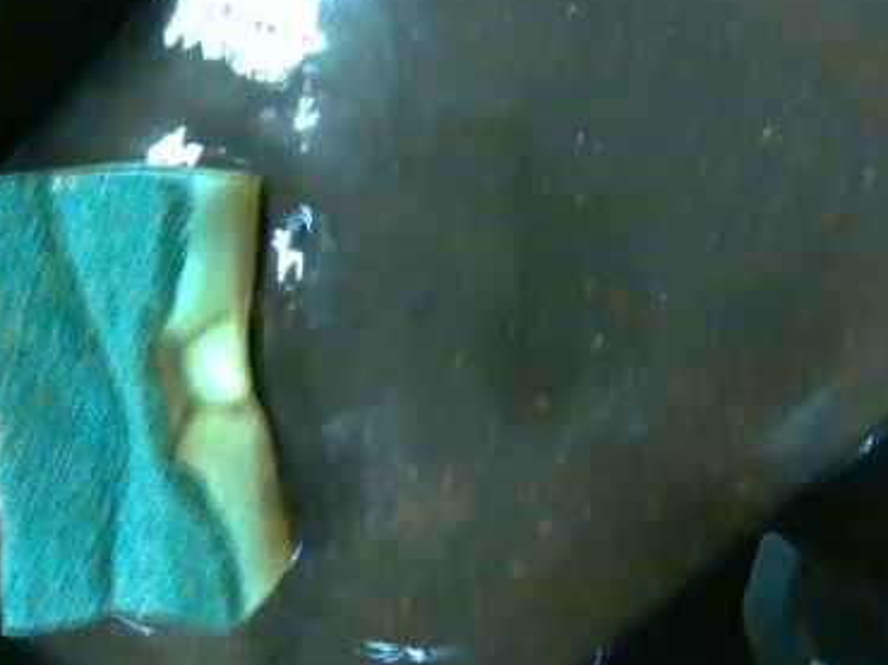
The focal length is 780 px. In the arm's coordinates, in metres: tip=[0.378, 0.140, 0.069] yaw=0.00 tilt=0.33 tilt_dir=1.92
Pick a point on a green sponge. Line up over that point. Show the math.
Green sponge: at (102, 253)
Where the gripper would land: (398, 408)
Offset right in the picture ≈ -0.053 m
Offset up in the picture ≈ 0.034 m
Picture right, in the arm's axes = (cos(yaw), sin(yaw)) = (cos(0.00), sin(0.00)) = (1.000, 0.000)
Picture up, in the arm's axes = (-sin(yaw), cos(yaw)) = (0.000, 1.000)
Move = offset right · picture right + offset up · picture up = -0.053 · (1.000, 0.000) + 0.034 · (0.000, 1.000) = (-0.053, 0.034) m
Goal = tip + move = (0.378, 0.140) + (-0.053, 0.034) = (0.325, 0.174) m
Length of the move = √((-0.053)² + 0.034²) = 0.063 m
Lined up before moving (within 0.02 m)? 0.063 ≥ 0.02, so no
